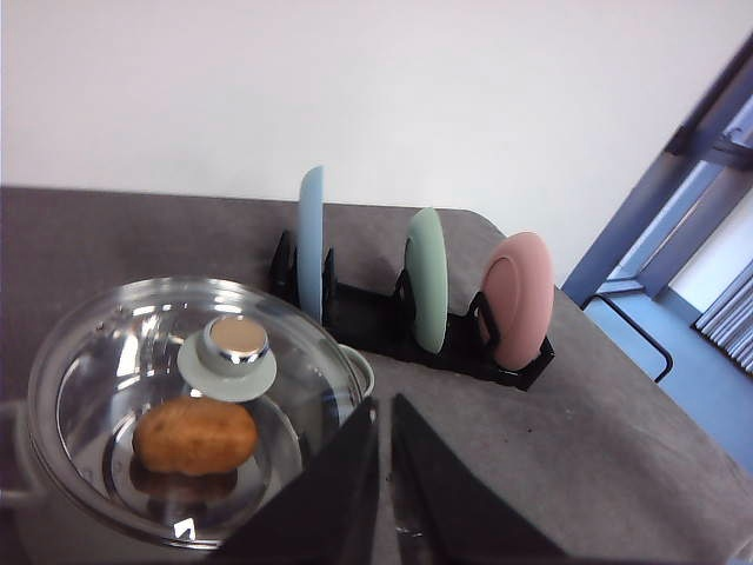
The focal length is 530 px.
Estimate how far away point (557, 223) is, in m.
1.56
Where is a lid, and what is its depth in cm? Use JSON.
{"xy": [108, 365], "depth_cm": 42.5}
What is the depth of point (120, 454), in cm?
44.0
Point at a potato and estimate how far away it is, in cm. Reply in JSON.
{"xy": [190, 436], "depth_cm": 41.9}
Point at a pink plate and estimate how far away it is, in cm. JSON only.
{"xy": [519, 279], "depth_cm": 71.7}
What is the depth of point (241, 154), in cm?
85.7
